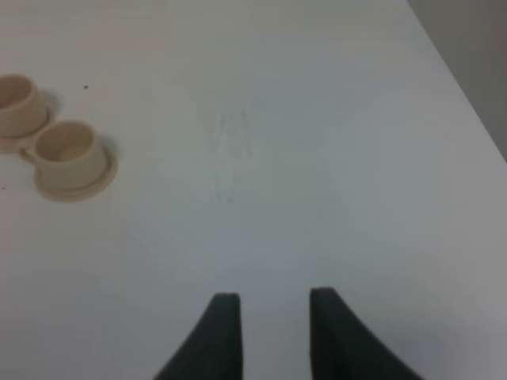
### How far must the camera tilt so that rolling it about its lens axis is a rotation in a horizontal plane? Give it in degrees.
about 39°

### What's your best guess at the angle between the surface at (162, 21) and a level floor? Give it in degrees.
about 0°

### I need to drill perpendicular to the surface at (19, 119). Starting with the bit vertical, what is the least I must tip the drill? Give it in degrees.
about 84°

